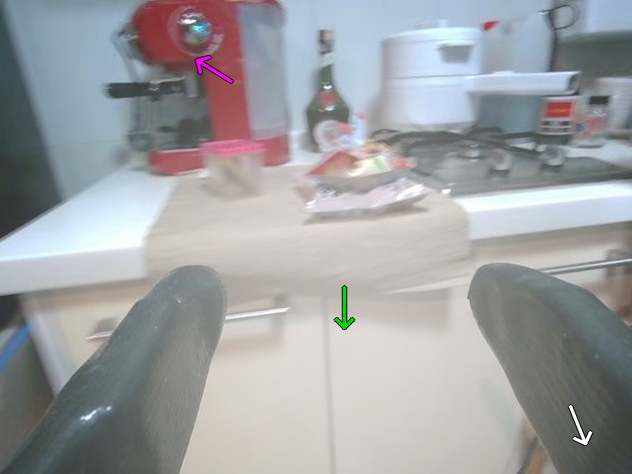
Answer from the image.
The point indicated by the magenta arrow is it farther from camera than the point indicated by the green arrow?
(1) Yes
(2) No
(1) Yes
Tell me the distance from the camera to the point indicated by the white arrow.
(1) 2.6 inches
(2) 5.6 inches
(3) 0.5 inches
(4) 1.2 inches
(1) 2.6 inches
